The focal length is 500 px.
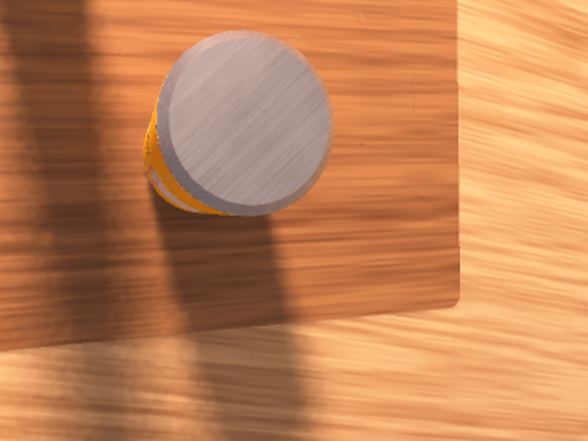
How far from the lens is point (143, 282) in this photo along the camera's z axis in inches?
11.01

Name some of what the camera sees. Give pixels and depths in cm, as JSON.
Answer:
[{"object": "can", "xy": [238, 127], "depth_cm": 17.2}]

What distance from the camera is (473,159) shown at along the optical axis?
0.35 metres

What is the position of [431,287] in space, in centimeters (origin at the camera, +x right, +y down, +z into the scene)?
(9.1, 4.6, 34.4)

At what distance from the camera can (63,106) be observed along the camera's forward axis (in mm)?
263

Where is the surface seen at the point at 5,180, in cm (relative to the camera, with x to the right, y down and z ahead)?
(-15.6, -2.1, 25.4)

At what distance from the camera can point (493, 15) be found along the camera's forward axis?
1.163 feet

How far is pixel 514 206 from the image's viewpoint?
0.36m

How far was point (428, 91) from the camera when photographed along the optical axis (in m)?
0.34

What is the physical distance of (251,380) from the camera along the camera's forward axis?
304mm

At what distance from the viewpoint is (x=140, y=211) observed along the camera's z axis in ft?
0.91
